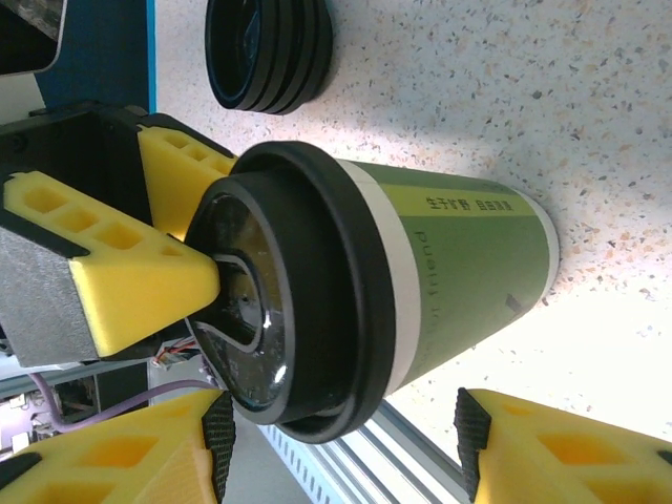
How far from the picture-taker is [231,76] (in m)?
0.285

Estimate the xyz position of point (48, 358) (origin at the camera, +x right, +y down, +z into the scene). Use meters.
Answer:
(-0.088, 0.031, 0.124)

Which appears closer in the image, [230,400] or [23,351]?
[230,400]

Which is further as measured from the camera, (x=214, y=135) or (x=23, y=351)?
(x=214, y=135)

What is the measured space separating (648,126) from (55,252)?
0.188 m

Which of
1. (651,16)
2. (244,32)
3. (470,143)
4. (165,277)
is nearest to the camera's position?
(165,277)

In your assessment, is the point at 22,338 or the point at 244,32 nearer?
the point at 22,338

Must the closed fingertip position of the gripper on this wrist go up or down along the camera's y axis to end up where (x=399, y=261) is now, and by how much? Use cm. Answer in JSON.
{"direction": "up", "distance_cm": 3.3}

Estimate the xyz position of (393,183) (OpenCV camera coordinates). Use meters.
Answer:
(0.015, -0.020, 0.114)

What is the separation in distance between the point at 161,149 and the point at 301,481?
1.065 ft

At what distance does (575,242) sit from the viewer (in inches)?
6.44

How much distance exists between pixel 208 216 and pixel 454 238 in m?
0.071

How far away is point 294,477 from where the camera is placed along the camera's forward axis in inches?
15.06

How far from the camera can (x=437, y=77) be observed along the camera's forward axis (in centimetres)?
20.6

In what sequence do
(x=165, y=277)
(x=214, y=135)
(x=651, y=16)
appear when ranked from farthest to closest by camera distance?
(x=214, y=135), (x=651, y=16), (x=165, y=277)

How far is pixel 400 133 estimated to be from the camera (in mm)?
230

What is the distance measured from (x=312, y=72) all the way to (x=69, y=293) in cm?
20.5

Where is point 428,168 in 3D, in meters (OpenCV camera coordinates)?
(0.048, -0.046, 0.217)

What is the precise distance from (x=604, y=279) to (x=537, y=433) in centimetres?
11.4

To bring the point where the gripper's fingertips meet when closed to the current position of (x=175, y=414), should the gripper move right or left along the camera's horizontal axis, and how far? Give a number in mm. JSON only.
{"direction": "left", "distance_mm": 32}

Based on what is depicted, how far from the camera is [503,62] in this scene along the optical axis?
0.178 m

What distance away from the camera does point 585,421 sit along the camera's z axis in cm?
7.1

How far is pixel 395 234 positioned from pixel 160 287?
68mm

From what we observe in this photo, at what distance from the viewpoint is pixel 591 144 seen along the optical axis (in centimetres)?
15.5

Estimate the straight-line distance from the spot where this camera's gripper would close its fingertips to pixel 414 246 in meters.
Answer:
0.042

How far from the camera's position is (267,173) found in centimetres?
10.3

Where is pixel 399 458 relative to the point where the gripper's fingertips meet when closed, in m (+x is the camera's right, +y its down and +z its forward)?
(0.039, 0.096, 0.171)
